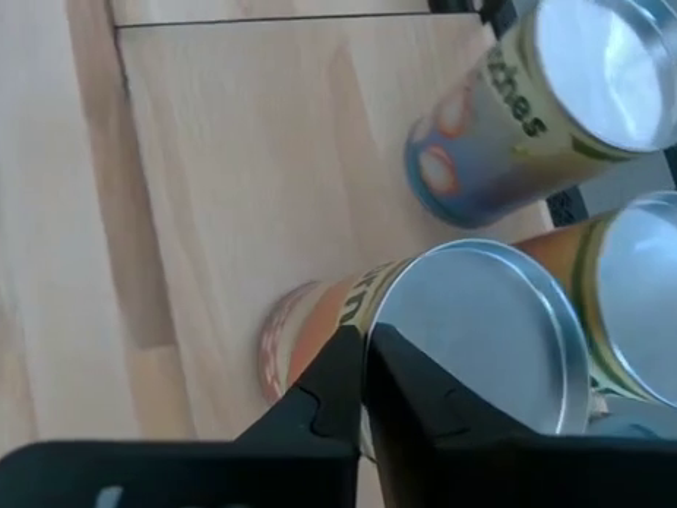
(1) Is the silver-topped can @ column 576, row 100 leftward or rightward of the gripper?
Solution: right
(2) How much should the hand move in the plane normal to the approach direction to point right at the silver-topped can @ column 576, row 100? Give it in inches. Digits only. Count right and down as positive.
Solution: [3.0, -2.1]
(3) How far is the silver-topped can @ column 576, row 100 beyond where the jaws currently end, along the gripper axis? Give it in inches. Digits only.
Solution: 2.8
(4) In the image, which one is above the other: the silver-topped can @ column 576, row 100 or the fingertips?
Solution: the silver-topped can @ column 576, row 100
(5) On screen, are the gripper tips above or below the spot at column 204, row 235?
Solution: below
